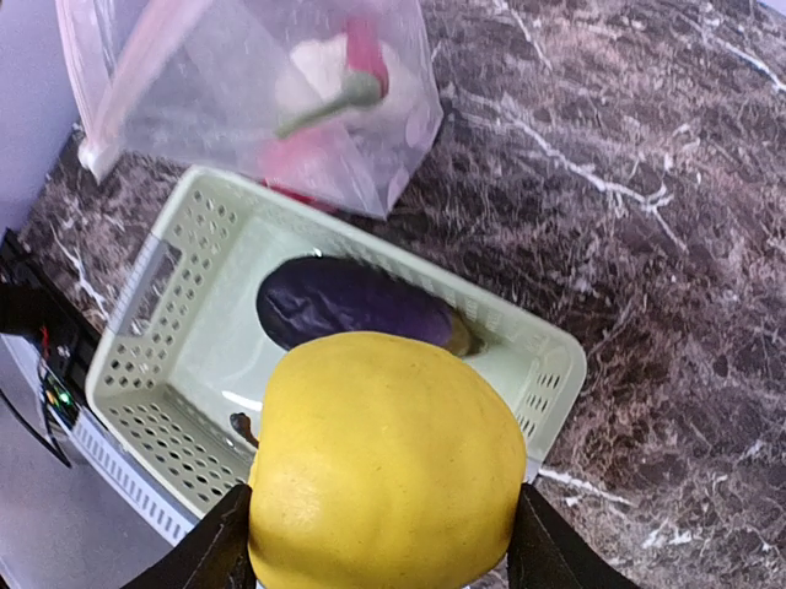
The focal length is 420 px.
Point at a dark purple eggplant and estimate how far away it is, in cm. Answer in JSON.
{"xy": [315, 297], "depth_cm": 24.9}
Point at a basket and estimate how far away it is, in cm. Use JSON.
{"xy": [187, 358], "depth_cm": 34.1}
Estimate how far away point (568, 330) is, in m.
0.28
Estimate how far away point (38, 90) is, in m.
0.43
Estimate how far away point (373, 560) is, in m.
0.07
